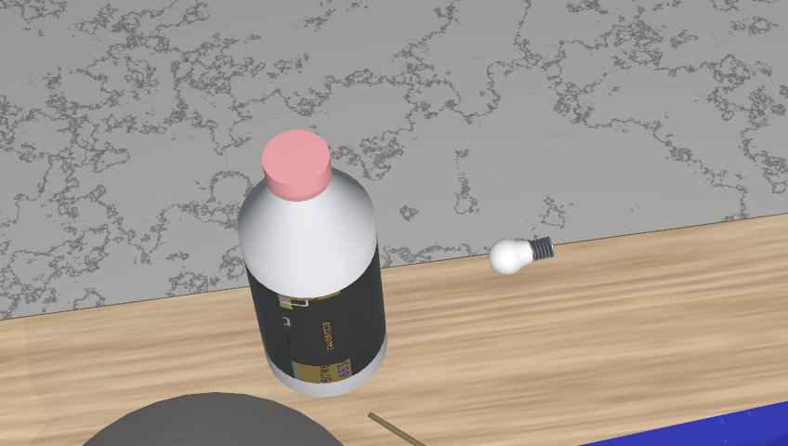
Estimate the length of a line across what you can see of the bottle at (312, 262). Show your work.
Physical size ≈ 6.2 cm
Endpoints: (247, 276), (377, 250)
Size in the image = sqrt((377 - 247)^2 + (276 - 250)^2) = 133 px
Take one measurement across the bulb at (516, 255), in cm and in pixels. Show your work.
Physical size ≈ 3.5 cm
Endpoints: (489, 257), (553, 254)
Size in the image = sqrt((553 - 489)^2 + (257 - 254)^2) = 64 px
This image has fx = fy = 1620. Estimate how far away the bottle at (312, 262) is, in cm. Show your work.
Distance = focal length * physical size / size in the image = 1620 * 6.2 / 133 = 75.5 cm
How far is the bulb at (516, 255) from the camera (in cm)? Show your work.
Distance = focal length * physical size / size in the image = 1620 * 3.5 / 64 = 88.6 cm
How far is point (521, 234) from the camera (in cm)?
168.1
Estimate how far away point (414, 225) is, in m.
1.694
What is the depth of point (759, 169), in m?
1.713
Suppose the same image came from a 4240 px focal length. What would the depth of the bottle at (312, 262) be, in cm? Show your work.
Distance = focal length * physical size / size in the image = 4240 * 6.2 / 133 = 197.7 cm
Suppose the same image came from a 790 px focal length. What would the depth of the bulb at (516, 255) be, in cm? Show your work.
Distance = focal length * physical size / size in the image = 790 * 3.5 / 64 = 43.2 cm
